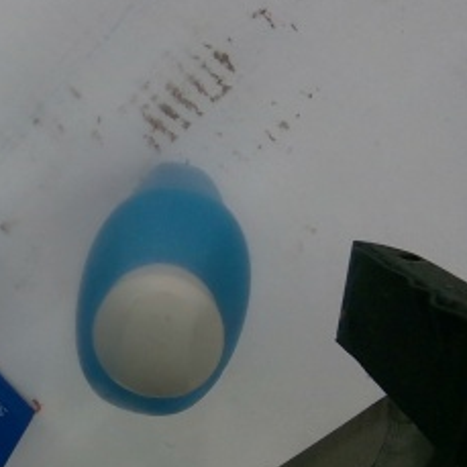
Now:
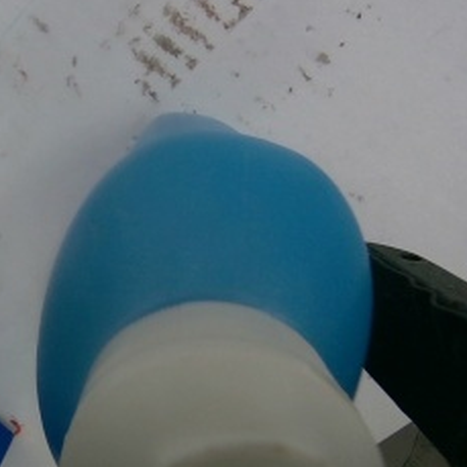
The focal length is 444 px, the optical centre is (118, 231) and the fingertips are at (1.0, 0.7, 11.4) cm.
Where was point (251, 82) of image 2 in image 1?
[231, 140]
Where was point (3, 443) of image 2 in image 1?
[25, 418]
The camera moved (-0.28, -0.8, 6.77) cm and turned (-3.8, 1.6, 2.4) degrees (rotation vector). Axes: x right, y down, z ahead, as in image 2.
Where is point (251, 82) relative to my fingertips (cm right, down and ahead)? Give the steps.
Match in image 1: (231, 140)
Lens distortion: small
Without the rotation = (231, 140) rotated by (3.8, -1.6, -2.4) degrees = (215, 105)
Disparity in x = 215 − 251 = -36 px
Pixels from centre = 215 − 118 = 97 px
Depth = (focal length × move right − pixels from centre × move ahead) ÷ disparity = (444 × (-0.28) − 97 × 6.77) ÷ (-36) = (-124.32 − 656.69) ÷ (-36) = -781.01 ÷ (-36) = 21.7 cm
Right of the camera = (x − centre x) × depth ÷ focal length = (251 − 118) × 21.7 ÷ 444 = 6.5 cm
Down from the camera = (y − centre y) × depth ÷ focal length = (82 − 231) × 21.7 ÷ 444 = -7.3 cm
Offset = (right, down, depth) − fingertips = (6.5, -7.3, 21.7) − (1.0, 0.7, 11.4) = (5.5, -8.0, 10.3) cm
Between the fingers? no
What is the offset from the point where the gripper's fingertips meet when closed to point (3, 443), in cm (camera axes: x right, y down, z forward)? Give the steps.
Match in image 1: (25, 418)
Lens distortion: small
Without the rotation = (25, 418) rotated by (3.8, -1.6, -2.4) degrees = (22, 389)
Disparity in y = 389 − 443 = -54 px
Pixels from centre = 389 − 231 = 158 px
Depth = (focal length × move down − pixels from centre × move ahead) ÷ disparity = (444 × (-0.8) − 158 × 6.77) ÷ (-54) = (-355.2 − 1069.66) ÷ (-54) = -1424.86 ÷ (-54) = 26.4 cm
Right of the camera ≈ -6.9 cm
Down from the camera ≈ 12.7 cm
Offset = (right, down, depth) − fingertips = (-6.9, 12.7, 26.4) − (1.0, 0.7, 11.4) = (-7.9, 12.0, 15.0) cm
Between the fingers? no
